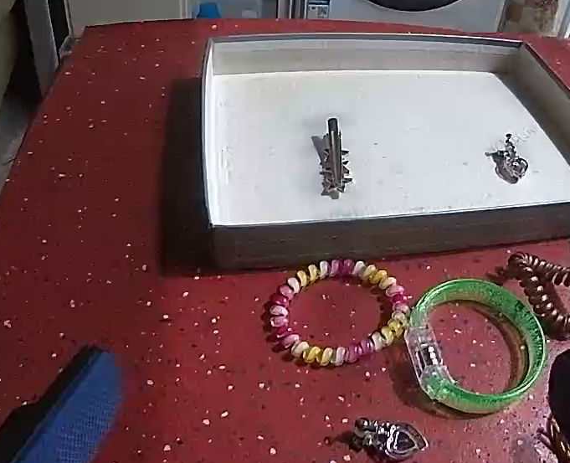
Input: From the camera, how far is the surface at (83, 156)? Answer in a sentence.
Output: The distance from the camera to the surface at (83, 156) is 13.9 inches.
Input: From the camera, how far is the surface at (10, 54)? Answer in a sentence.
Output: The distance from the camera to the surface at (10, 54) is 38.8 inches.
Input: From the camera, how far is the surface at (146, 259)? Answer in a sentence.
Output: The distance from the camera to the surface at (146, 259) is 11.5 inches.
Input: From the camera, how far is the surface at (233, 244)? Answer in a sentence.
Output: The distance from the camera to the surface at (233, 244) is 10.5 inches.
